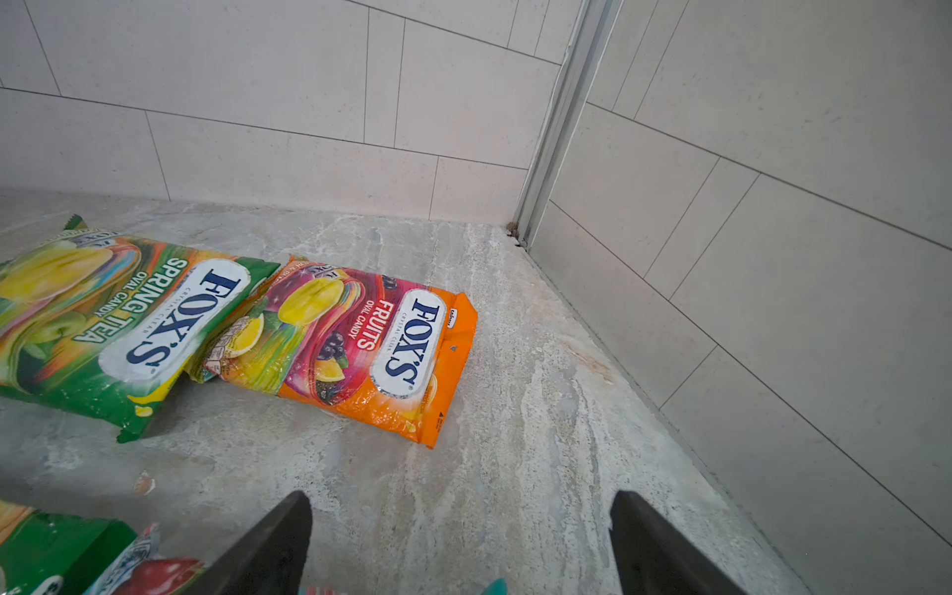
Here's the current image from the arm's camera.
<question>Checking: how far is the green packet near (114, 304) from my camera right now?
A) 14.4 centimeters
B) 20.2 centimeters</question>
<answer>B)</answer>
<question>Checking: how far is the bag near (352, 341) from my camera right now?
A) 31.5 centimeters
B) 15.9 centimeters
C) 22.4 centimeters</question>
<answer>C)</answer>
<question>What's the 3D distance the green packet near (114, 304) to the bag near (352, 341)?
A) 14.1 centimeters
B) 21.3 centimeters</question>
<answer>A)</answer>
